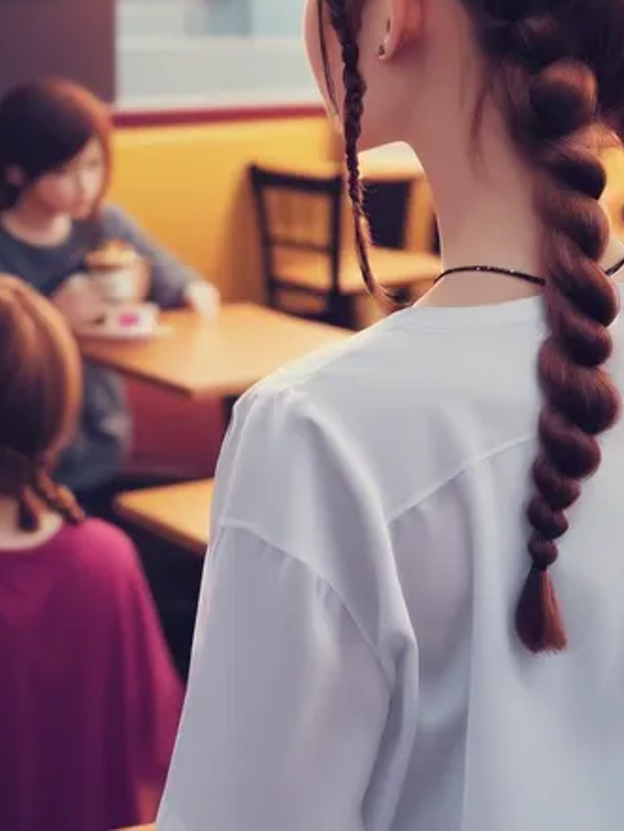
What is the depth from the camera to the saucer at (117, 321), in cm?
333.8
